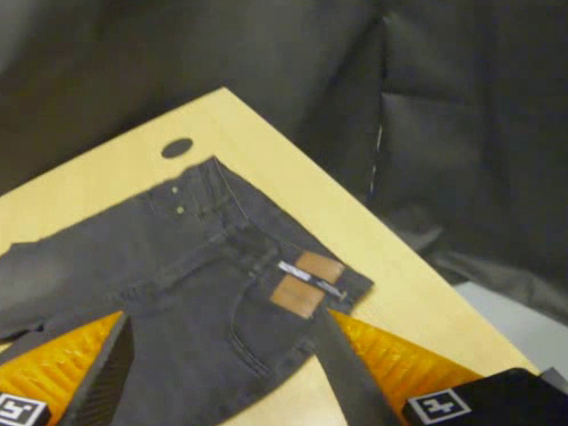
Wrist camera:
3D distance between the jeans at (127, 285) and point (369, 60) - 0.730 meters
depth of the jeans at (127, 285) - 0.325 meters
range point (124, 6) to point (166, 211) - 0.420 meters
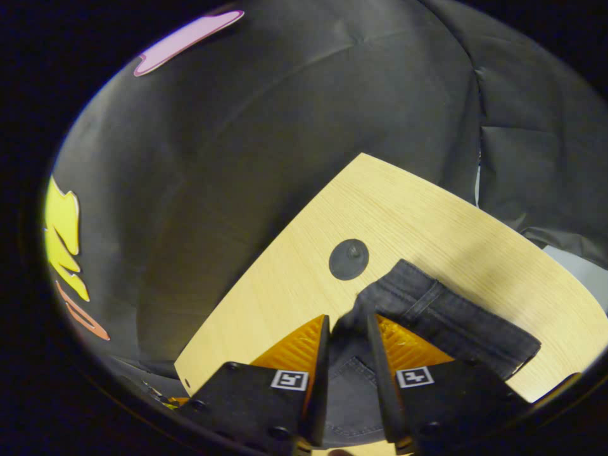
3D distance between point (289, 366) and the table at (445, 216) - 0.202 meters
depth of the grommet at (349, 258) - 0.239 meters
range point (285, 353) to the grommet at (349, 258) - 0.170 meters
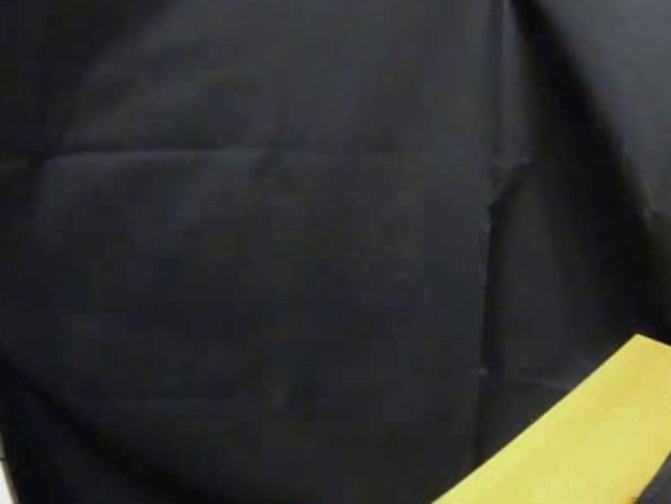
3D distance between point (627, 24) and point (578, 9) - 0.071 meters
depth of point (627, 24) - 0.556 meters
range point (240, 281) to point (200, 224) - 0.095 meters
